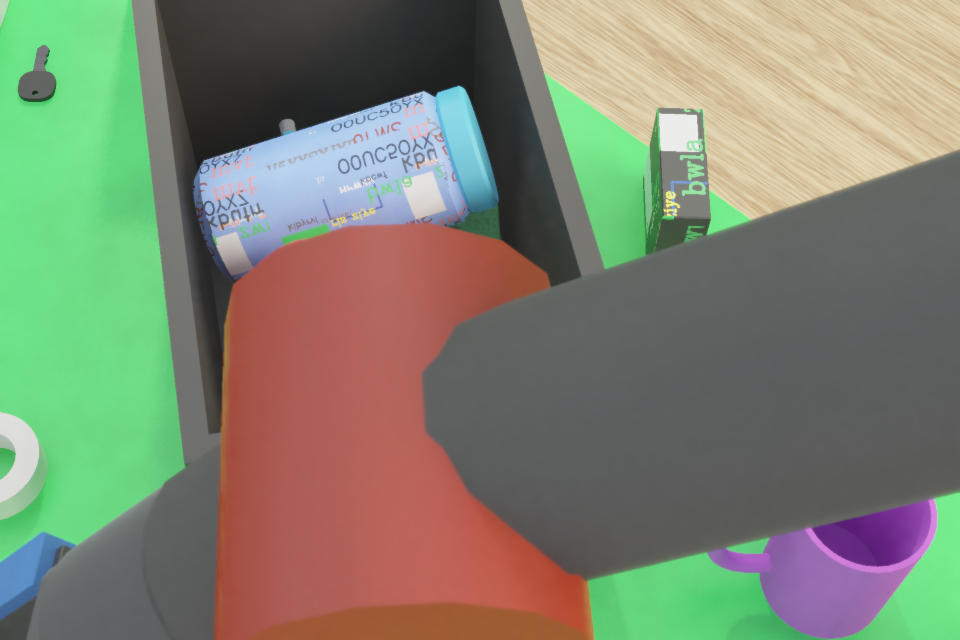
The actual distance between the point at <862, 427> and the key at <38, 80> is close to 0.739m.
The box at <676, 180> sits 0.801m from the camera.
From the lens, the point at <270, 53> is about 0.809m away.
